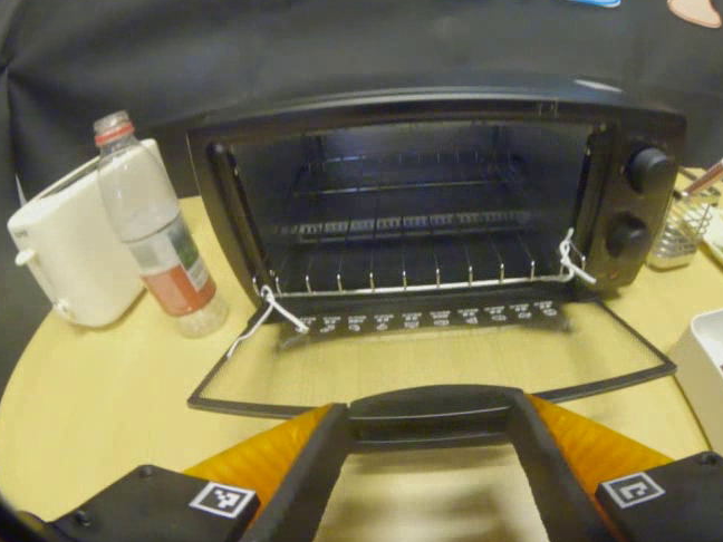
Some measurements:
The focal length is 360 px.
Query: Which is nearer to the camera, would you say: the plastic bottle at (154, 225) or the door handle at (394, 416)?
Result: door handle
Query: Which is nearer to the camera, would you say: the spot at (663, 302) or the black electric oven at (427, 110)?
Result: black electric oven at (427, 110)
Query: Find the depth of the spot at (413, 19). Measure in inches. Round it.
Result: 16
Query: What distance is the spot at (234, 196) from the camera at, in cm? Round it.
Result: 23
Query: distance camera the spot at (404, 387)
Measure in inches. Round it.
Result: 9
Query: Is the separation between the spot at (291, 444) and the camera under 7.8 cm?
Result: No
